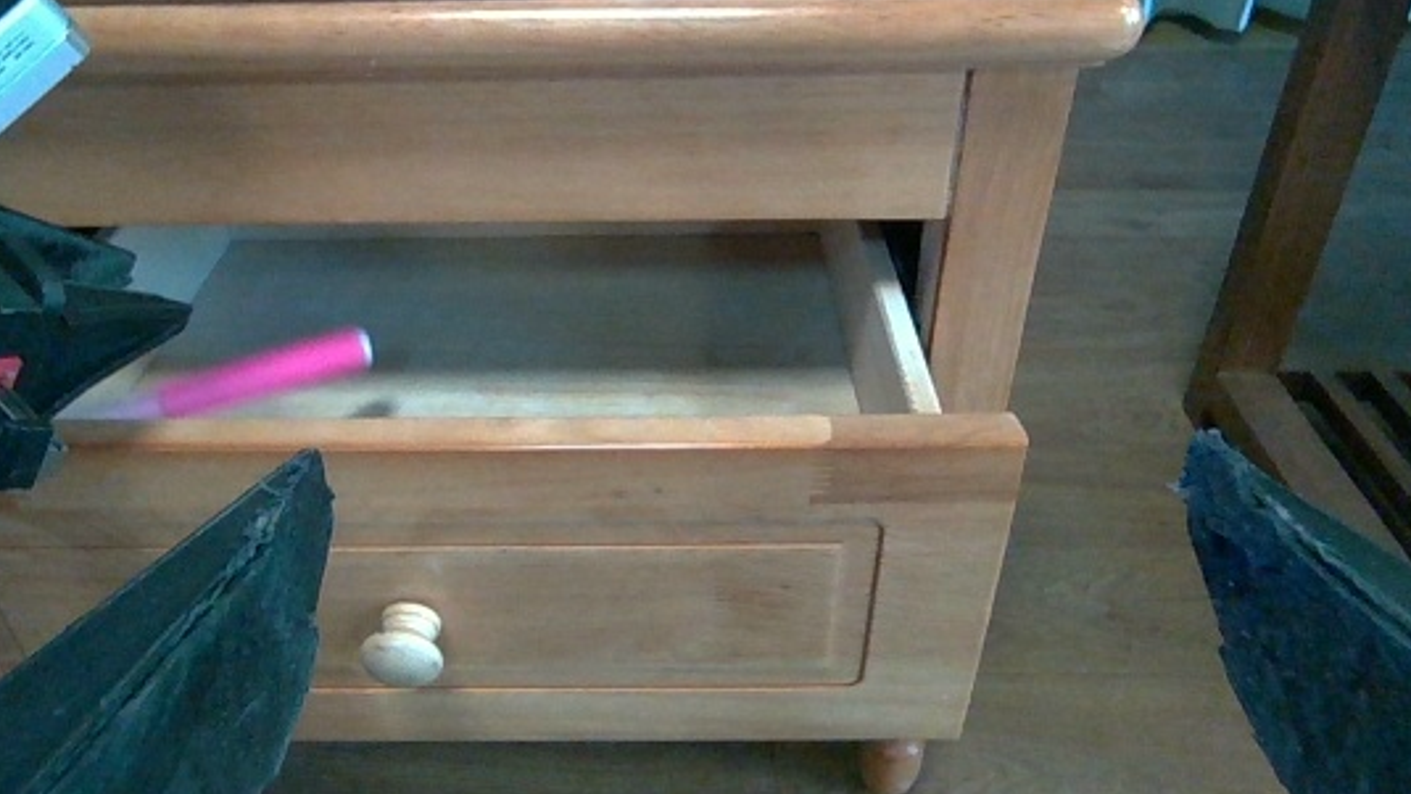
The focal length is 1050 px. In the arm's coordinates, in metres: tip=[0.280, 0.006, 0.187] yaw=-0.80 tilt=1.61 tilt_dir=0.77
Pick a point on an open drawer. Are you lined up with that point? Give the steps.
Open drawer: pixel (602, 431)
Where the gripper would land if lowered vertically: (737, 752)
Error right in the picture ≈ -0.029 m
Error up in the picture ≈ 0.166 m
Picture right, in the arm's axes = (cos(yaw), sin(yaw)) = (cos(-0.80), sin(-0.80)) = (0.697, -0.717)
Picture up, in the arm's axes = (-sin(yaw), cos(yaw)) = (0.717, 0.697)
Move = error right × picture right + error up × picture up = -0.029 × (0.697, -0.717) + 0.166 × (0.717, 0.697) = (0.099, 0.136) m
Goal = tip + move = (0.280, 0.006) + (0.099, 0.136) = (0.379, 0.142) m
Distance to move = √(0.099² + 0.136²) = 0.168 m
Lined up (within 0.02 m)? 0.168 ≥ 0.02, so no
